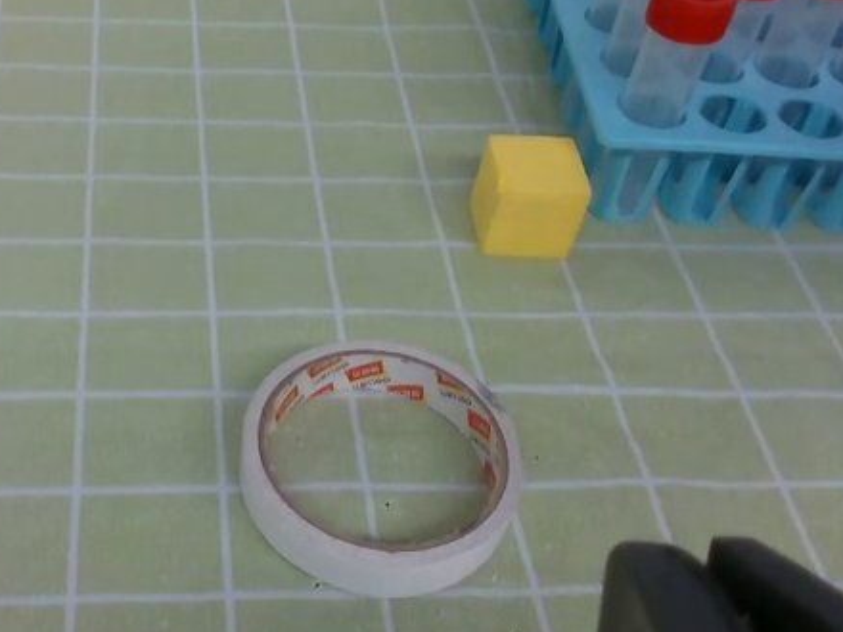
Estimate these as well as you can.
For the tape roll, the width is nine centimetres.
From the lens, the tape roll is about thirty-seven centimetres away.
